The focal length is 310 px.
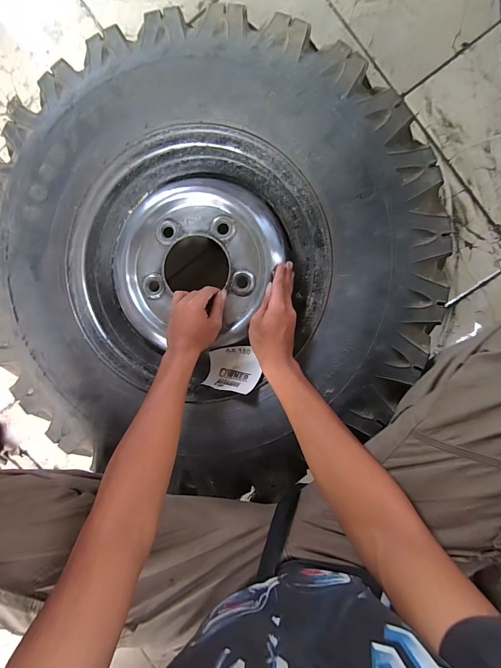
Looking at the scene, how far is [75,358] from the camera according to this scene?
52.3 cm

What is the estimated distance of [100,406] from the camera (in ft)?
1.675

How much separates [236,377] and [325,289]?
206mm

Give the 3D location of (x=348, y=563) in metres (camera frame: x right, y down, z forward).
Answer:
(0.110, 0.259, 0.350)

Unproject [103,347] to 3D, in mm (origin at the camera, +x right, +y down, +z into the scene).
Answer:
(-257, 23, 543)

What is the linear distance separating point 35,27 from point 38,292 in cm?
60.8

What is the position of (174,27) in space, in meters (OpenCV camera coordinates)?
(-0.112, -0.452, 0.457)

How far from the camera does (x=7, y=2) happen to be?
650 millimetres

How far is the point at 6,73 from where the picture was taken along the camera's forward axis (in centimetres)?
68.0

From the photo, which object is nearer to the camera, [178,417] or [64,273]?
[178,417]

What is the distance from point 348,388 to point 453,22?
71.8cm

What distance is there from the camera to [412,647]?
0.679 ft

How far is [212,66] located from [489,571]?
97.8cm

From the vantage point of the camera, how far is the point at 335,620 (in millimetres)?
258

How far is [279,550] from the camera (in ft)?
1.252

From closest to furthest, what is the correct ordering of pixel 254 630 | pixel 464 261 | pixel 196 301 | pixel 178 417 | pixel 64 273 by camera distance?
pixel 254 630 → pixel 178 417 → pixel 196 301 → pixel 64 273 → pixel 464 261

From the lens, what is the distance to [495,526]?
0.971 ft

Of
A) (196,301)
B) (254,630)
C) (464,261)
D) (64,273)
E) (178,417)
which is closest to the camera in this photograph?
(254,630)

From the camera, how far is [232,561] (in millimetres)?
389

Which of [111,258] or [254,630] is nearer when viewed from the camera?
[254,630]

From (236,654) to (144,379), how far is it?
38.9cm

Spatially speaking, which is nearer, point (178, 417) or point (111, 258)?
point (178, 417)

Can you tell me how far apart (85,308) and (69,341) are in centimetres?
6.2
